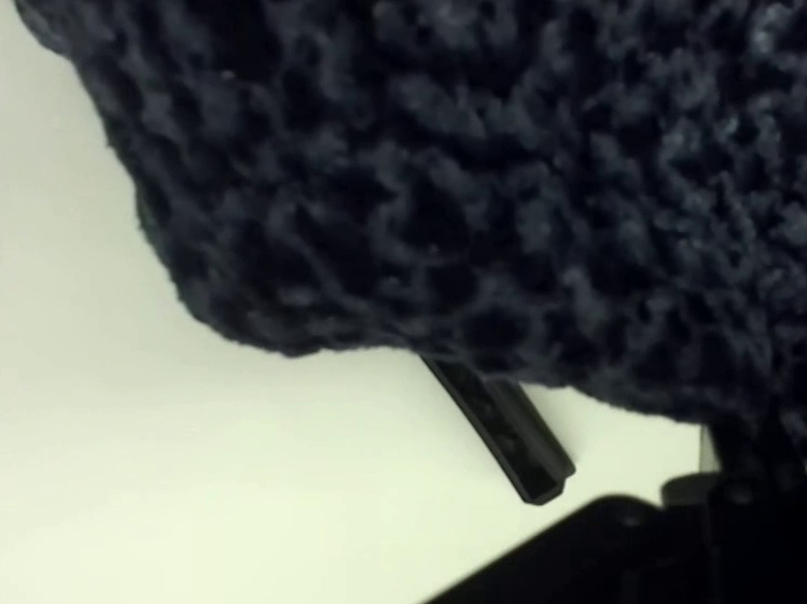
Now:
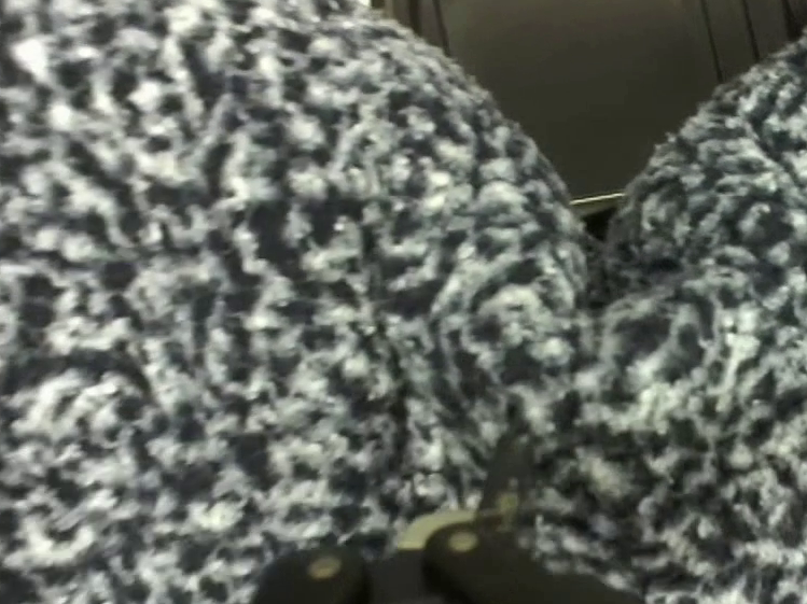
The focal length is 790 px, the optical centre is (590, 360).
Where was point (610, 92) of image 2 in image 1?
out of view
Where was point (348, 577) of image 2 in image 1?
on the gripper
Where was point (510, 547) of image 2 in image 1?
on the gripper
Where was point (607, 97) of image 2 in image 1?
out of view
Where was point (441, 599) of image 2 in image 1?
on the gripper
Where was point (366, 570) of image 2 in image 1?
on the gripper
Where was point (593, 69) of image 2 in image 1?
out of view
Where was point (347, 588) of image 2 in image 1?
on the gripper
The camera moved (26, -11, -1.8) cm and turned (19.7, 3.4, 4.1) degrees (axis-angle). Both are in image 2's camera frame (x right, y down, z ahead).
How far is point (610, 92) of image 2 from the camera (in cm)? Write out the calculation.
Match in image 1: out of view, so can't triangulate
Depth by eye: about 31.8 cm
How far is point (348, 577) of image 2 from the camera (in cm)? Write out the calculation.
Match in image 1: it moves with the camera, so can't triangulate
Depth by eye: about 10.6 cm
